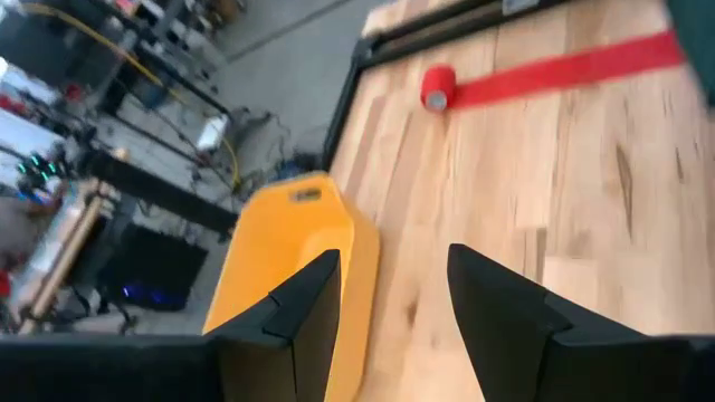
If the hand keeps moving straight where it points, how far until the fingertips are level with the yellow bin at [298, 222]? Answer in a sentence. For the fingertips to be even with the yellow bin at [298, 222], the arm must advance 15.9 inches.
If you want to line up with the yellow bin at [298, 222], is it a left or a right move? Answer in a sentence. For alignment with the yellow bin at [298, 222], the direction of travel is left.
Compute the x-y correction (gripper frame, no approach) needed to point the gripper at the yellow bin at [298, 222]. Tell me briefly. Go 4.1 inches to the left and 6.1 inches down.
